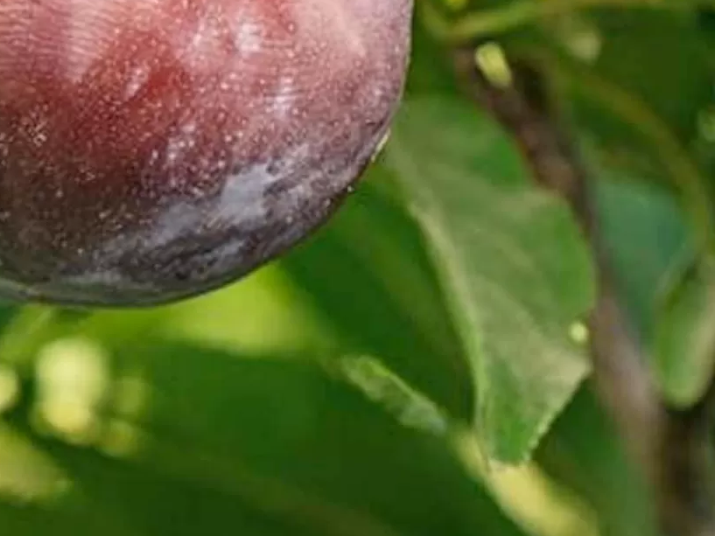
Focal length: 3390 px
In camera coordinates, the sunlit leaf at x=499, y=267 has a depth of 336 millimetres.
